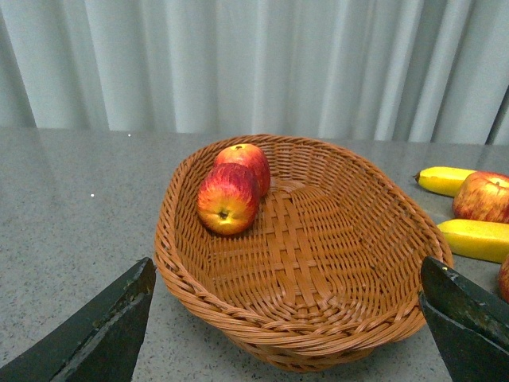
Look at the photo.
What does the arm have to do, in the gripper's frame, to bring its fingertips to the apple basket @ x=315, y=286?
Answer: right 1.7 inches / down 5.3 inches / forward 4.7 inches
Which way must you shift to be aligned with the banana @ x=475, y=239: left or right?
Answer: right
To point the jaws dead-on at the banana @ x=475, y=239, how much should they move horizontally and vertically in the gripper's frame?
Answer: right 8.7 inches / down 5.3 inches
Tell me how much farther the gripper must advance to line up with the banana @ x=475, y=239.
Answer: approximately 7.2 inches
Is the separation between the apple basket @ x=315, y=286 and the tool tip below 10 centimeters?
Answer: no
